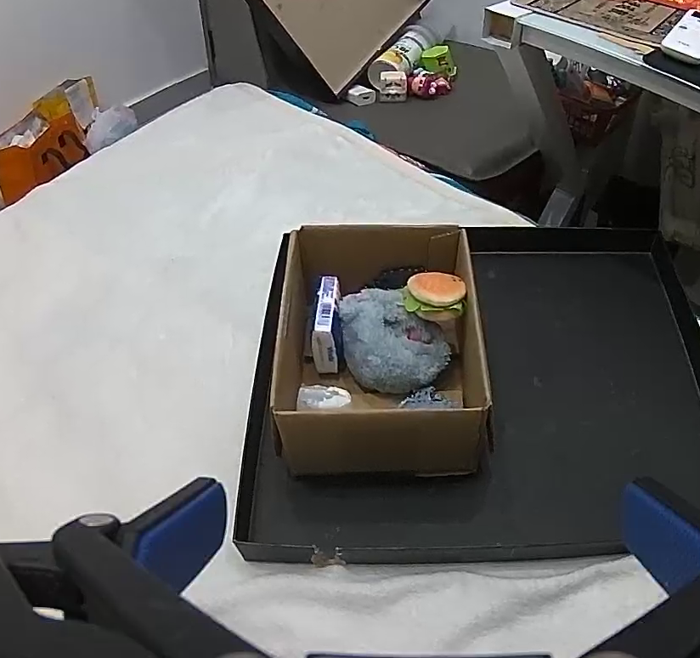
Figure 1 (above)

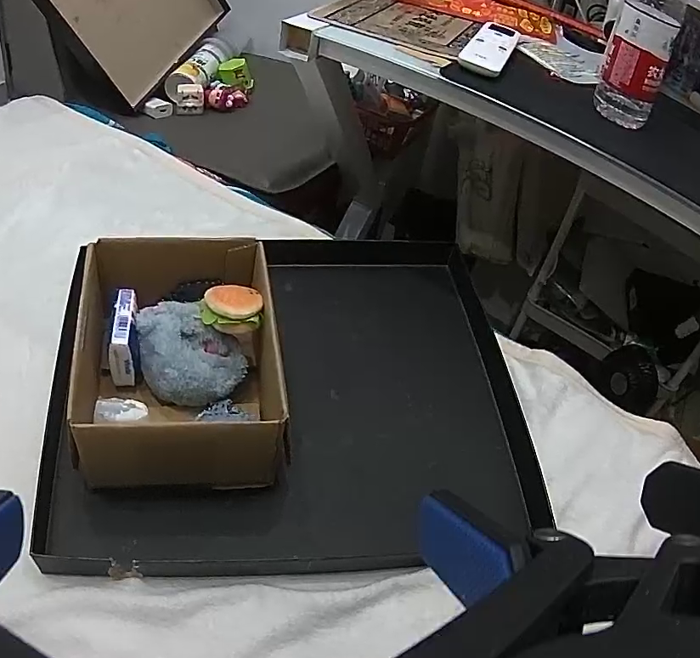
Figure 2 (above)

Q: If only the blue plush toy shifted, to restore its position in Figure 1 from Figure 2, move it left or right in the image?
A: right
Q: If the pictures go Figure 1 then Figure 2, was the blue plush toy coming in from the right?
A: yes
